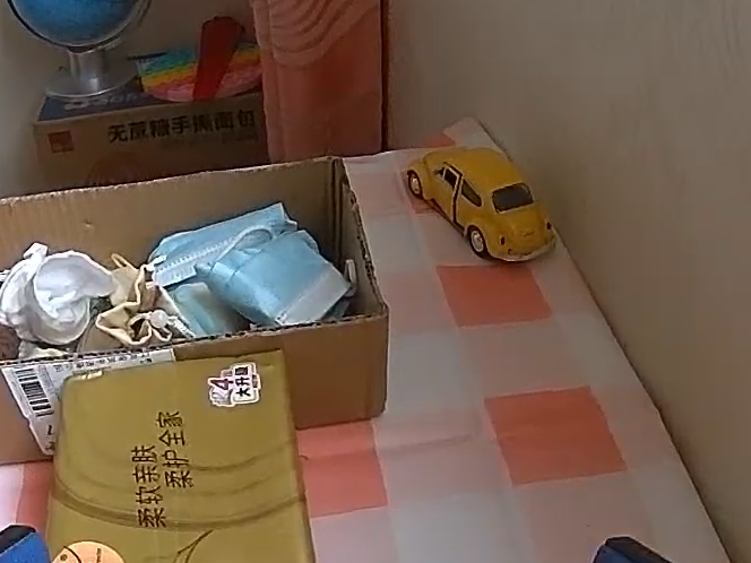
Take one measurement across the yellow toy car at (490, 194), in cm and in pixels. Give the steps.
True size ~ 5.2 cm
Edges: (459, 228), (517, 166)
Apparent size = sqrt((517 - 459)**2 + (228 - 166)**2) = 85 px
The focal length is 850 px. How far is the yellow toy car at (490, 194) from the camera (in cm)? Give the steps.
Distance from the camera = focal length * true size / apparent size = 850 * 5.2 / 85 = 52.0 cm
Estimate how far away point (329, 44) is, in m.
0.922
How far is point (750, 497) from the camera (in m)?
0.315
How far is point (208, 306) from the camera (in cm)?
39.1
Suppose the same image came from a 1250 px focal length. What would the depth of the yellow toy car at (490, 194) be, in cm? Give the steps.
Distance from the camera = focal length * true size / apparent size = 1250 * 5.2 / 85 = 76.5 cm
